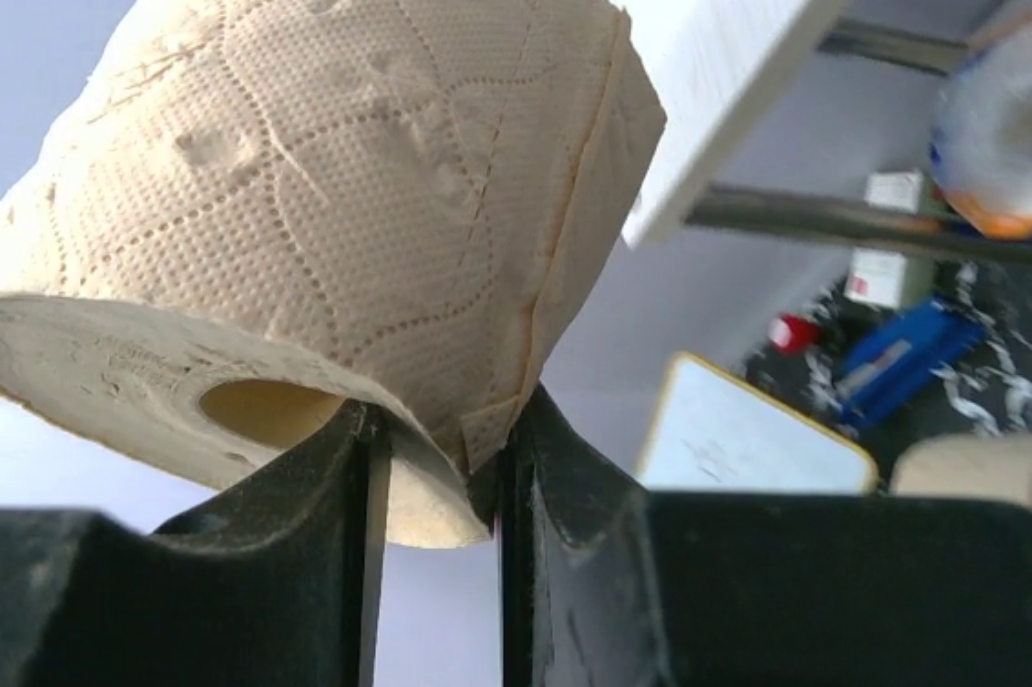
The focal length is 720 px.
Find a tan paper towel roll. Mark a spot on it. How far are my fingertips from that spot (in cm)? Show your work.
Where the fingertips would meet: pixel (450, 388), depth: about 14.9 cm
Tan paper towel roll: pixel (345, 164), depth: about 9.3 cm
Ahead = object depth - fingertip depth = 9.3 - 14.9 = -5.6 cm
Right of the fingertips: about -1.1 cm
Down from the fingertips: about -3.5 cm
Distance = sqrt(ahead^2 + right^2 + down^2) = sqrt((-5.6)^2 + (-1.1)^2 + (-3.5)^2) = 6.7 cm
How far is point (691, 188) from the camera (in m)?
0.32
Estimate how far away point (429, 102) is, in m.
0.10
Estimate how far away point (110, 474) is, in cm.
79.7
